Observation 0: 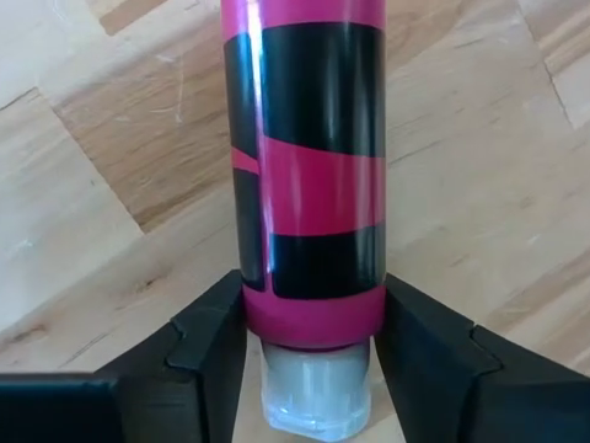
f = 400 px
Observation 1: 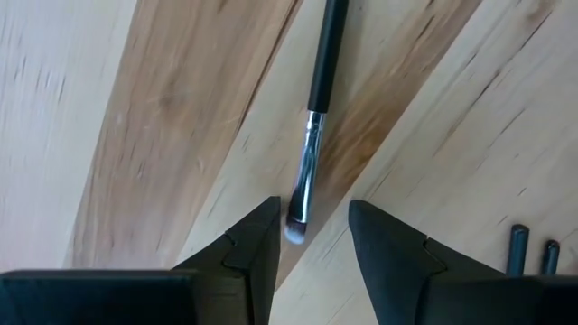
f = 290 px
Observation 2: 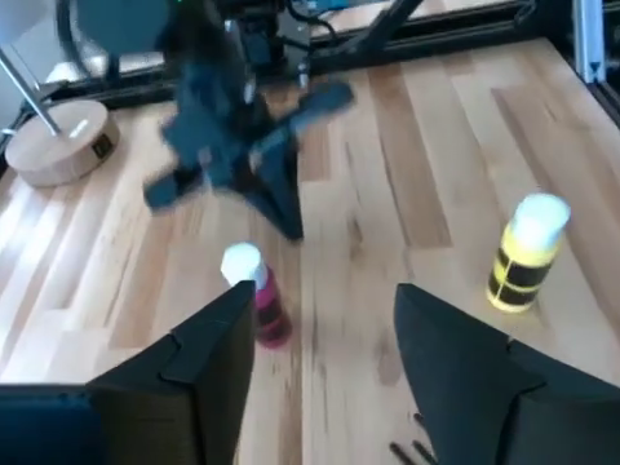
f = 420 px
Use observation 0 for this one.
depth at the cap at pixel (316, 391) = 8.4 cm
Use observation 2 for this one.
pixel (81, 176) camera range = 51.0 cm
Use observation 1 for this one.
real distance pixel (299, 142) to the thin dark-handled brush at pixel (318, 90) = 1.7 cm
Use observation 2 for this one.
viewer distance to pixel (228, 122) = 28.2 cm
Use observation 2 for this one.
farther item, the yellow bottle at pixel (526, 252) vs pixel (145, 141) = Pixel (145, 141)
